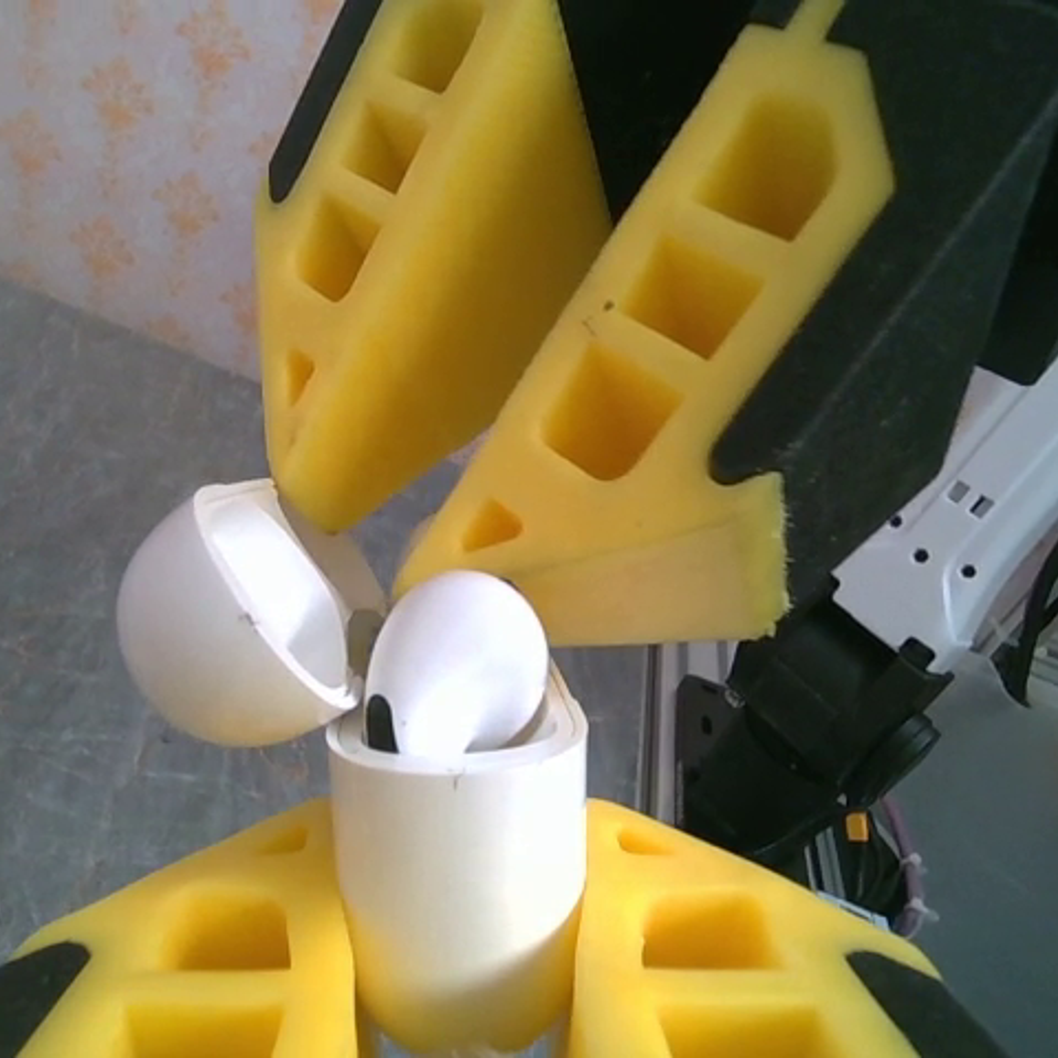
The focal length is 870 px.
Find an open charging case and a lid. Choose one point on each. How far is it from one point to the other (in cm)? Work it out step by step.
Open charging case: at (459, 860), depth ≈ 6.2 cm
Lid: at (232, 629), depth ≈ 6.1 cm
Gap across the image ≈ 2.3 cm
Depth gap = 6.2 - 6.1 = 0.1 cm
Distance = √(gap across the image² + depth gap²) = √(2.3² + 0.1²) = 2.3 cm
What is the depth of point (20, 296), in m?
0.688
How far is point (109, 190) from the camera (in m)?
0.706
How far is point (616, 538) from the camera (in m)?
0.074
